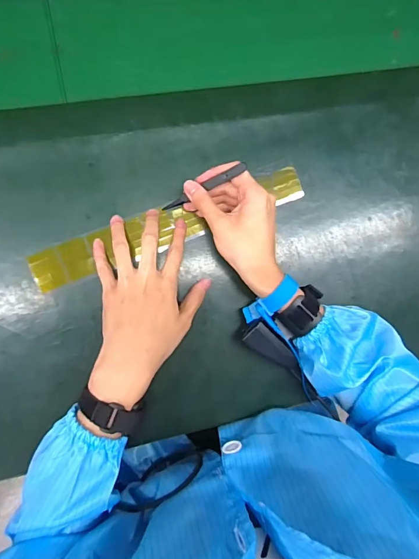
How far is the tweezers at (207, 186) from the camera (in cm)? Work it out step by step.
Edge pixels: (162, 211), (246, 165)
Actual size across the line of sight ≈ 10.5 cm
Size in the image = √((246 − 162)² + (211 − 165)²) = 96 px
Focal length ≈ 380 px
Distance = focal length × actual size ÷ size in the image = 380 × 10.5 ÷ 96 = 41.6 cm
